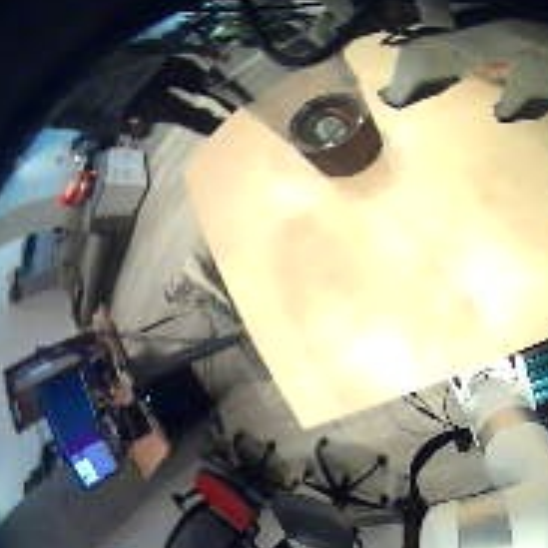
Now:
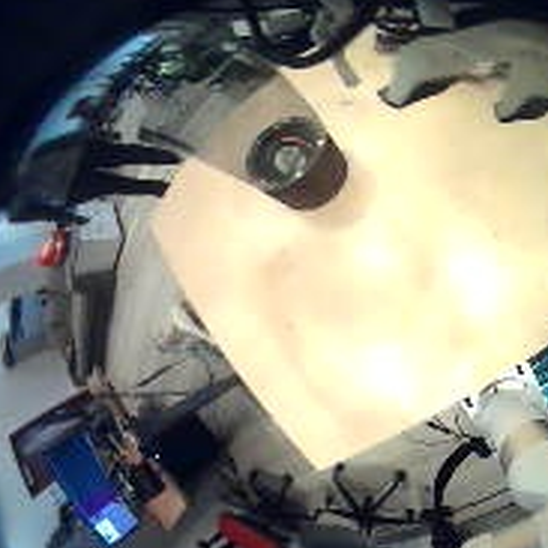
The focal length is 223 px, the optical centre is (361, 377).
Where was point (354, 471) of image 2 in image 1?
[337, 448]
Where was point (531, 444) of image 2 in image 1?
[512, 425]
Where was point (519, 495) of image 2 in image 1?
[494, 474]
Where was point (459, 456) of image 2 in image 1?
[441, 441]
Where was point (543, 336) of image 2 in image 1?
[543, 330]
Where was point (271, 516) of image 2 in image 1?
[248, 479]
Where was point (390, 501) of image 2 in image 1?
[367, 484]
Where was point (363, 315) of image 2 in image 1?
[372, 283]
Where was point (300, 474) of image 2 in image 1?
[284, 441]
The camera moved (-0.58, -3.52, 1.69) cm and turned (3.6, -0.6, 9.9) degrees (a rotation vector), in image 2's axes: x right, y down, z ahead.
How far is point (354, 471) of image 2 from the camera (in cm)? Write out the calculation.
Same point in image 1: (337, 448)
Lens distortion: small
Without the rotation = (337, 448) rotated by (-3.6, 0.6, -9.9) degrees = (353, 467)
Disparity in y = 467 - 471 = -4 px, too small to triangulate
Depth by eye ≈ 140.6 cm
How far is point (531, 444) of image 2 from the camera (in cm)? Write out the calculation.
Same point in image 1: (512, 425)
Lens distortion: too large to triangulate
Depth by eye ≈ 21.1 cm
